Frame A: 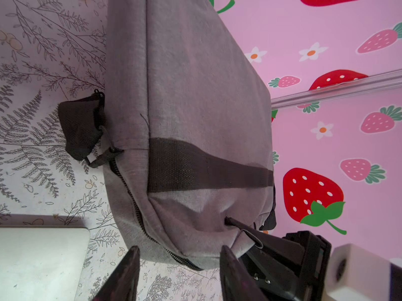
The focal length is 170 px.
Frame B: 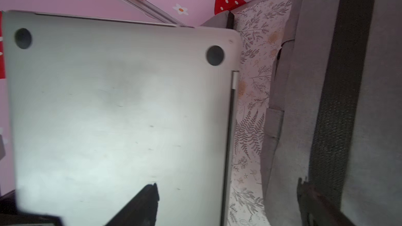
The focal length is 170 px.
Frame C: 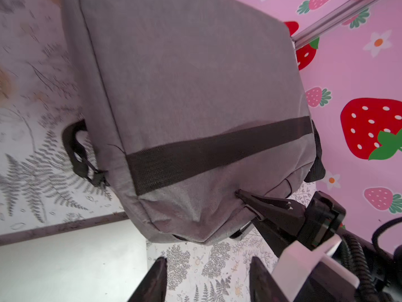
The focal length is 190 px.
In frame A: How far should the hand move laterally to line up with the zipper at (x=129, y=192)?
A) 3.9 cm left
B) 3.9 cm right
A

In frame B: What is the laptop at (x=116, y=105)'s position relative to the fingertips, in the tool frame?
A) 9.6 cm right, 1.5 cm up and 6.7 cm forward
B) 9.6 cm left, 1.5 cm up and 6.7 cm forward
B

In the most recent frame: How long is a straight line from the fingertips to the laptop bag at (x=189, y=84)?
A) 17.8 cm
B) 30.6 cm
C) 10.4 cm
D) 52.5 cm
A

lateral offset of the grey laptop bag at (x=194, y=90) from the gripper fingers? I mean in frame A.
1.2 cm right.

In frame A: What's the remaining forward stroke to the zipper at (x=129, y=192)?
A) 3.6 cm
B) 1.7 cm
A

